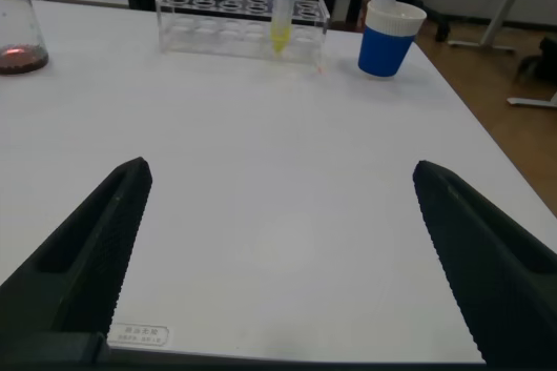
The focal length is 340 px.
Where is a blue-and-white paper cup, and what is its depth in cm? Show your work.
Location: (391, 24)
Edge pixels: (363, 35), (410, 43)
Size in pixels = √((410 − 363)² + (43 − 35)²) = 48 px
Actual size ≈ 6.2 cm
Distance from the camera = focal length × actual size / size in pixels = 340 × 6.2 / 48 = 43.9 cm
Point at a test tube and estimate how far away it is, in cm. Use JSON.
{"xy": [279, 14], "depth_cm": 48.0}
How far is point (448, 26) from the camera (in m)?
2.673
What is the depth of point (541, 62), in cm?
230.4
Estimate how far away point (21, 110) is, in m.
0.369
